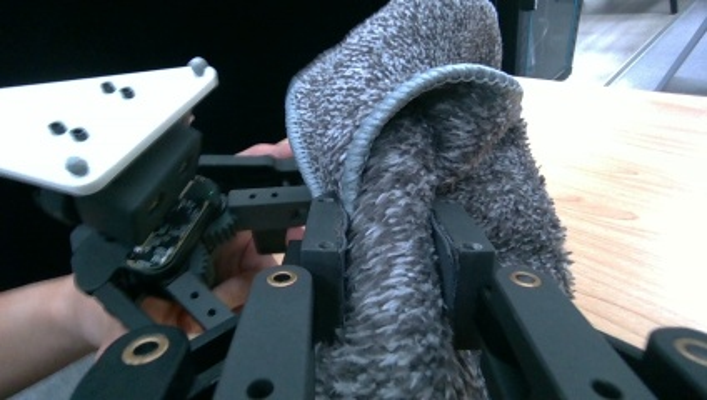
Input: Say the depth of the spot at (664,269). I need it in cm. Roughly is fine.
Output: 25
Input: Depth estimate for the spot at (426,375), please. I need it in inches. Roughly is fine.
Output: 3
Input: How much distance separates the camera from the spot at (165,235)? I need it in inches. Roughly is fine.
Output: 6
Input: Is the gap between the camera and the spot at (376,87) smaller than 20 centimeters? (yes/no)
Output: yes
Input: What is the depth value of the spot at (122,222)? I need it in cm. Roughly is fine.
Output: 12
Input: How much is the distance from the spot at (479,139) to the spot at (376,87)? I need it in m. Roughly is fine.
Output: 0.03
